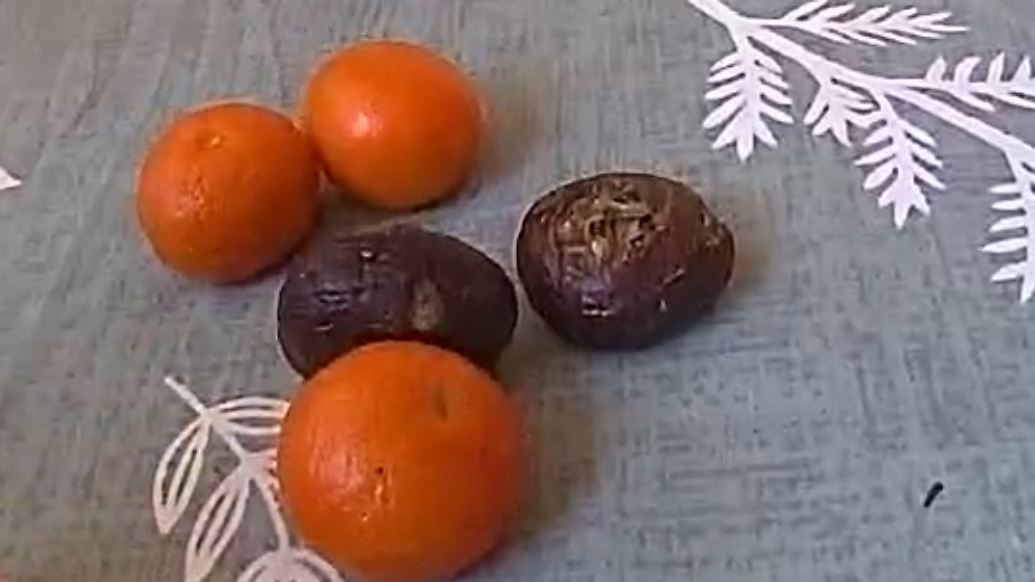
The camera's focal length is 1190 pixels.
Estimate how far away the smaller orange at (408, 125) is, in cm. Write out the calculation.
Real size ≈ 3.8 cm
Edge pixels: (307, 125), (482, 125)
Apparent size = 482 - 307 = 175 px
Distance from the camera = focal length × real size / apparent size = 1190 × 3.8 / 175 = 25.8 cm
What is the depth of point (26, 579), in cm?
20.4
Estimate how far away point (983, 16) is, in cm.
28.0
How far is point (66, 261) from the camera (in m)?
0.27
